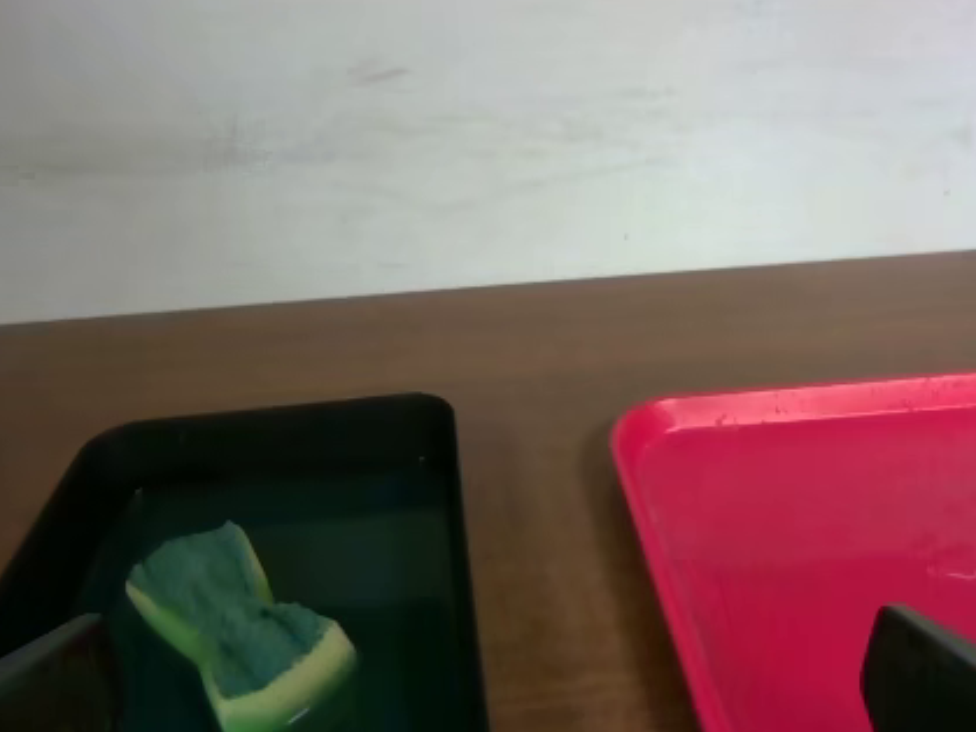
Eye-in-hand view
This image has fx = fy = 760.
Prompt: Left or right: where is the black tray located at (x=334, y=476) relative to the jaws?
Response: Left

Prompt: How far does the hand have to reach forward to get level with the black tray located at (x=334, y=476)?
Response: 27.7 centimetres

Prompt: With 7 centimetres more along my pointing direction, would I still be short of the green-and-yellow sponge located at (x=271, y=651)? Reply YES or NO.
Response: YES

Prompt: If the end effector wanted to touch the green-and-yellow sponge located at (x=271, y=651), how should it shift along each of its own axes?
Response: Left: 8.5 centimetres; down: 14.2 centimetres; forward: 13.9 centimetres

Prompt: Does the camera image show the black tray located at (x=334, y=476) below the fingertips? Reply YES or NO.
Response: NO

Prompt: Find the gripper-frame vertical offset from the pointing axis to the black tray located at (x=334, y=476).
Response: Down: 15.4 centimetres

